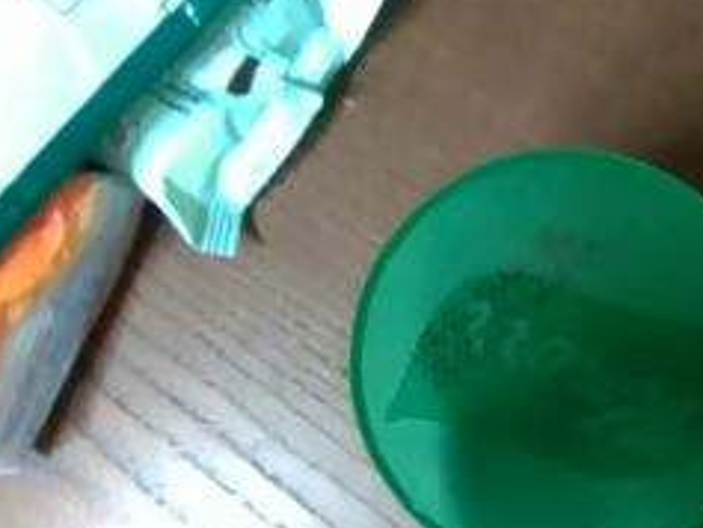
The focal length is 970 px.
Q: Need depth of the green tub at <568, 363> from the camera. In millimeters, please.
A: 131 mm.
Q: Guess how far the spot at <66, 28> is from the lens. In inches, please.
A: 8.0 in.
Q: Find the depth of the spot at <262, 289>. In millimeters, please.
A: 241 mm.
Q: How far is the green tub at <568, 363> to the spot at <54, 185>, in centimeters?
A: 12.3 cm.
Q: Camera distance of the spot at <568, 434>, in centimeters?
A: 13.0 cm.
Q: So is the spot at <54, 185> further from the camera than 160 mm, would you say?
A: Yep.
